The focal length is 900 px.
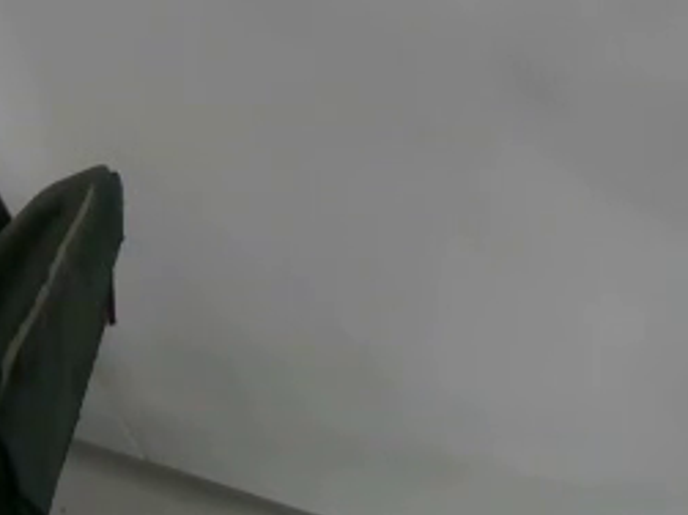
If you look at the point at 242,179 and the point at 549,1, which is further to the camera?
the point at 242,179

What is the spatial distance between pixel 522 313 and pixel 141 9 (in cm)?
20.3

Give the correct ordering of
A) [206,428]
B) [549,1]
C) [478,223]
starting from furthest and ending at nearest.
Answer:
[206,428] → [478,223] → [549,1]

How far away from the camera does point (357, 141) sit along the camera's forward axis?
13.93 inches

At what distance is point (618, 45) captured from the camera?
0.274 meters

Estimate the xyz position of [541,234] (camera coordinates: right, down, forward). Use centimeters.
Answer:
(7.8, -1.0, 35.3)

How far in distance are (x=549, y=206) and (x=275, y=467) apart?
347mm

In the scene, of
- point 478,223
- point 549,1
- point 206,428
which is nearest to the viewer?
point 549,1

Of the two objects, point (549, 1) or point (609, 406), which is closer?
point (549, 1)

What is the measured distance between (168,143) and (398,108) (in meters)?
0.119

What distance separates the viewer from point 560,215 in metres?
0.341

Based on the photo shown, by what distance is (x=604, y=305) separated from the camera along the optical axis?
0.369 metres

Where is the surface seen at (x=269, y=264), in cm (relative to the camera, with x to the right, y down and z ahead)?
(-3.6, 0.3, 44.4)

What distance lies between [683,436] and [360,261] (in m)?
0.172

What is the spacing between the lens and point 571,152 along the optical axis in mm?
315

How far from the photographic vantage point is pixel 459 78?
30.9 centimetres

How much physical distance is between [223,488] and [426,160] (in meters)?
0.433

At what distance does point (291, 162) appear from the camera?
1.242 ft

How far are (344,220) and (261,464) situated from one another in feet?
0.930

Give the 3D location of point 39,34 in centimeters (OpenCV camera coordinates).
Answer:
(-12.5, -9.2, 37.3)

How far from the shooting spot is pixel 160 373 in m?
0.591

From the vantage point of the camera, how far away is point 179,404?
2.005ft

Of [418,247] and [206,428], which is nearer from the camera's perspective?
[418,247]
